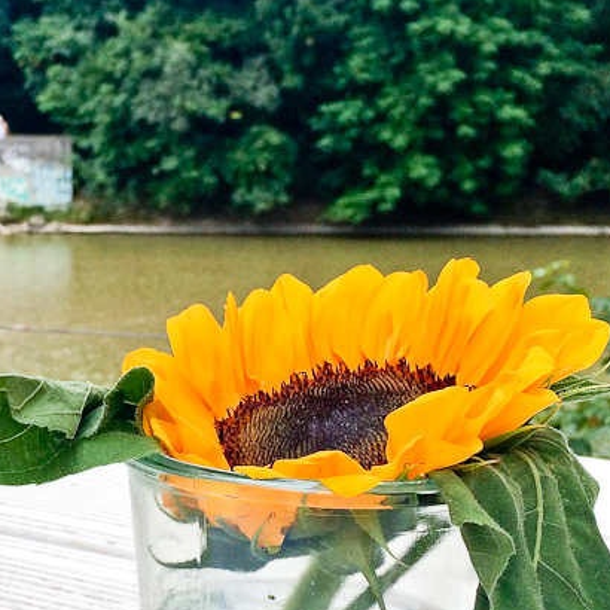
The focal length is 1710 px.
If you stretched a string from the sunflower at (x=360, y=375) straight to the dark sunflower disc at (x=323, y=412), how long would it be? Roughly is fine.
About 0.02m
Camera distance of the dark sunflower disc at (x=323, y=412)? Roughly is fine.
About 0.48m
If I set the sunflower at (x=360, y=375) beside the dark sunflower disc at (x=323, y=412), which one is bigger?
The sunflower
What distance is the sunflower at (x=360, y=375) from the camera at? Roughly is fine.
About 0.49m
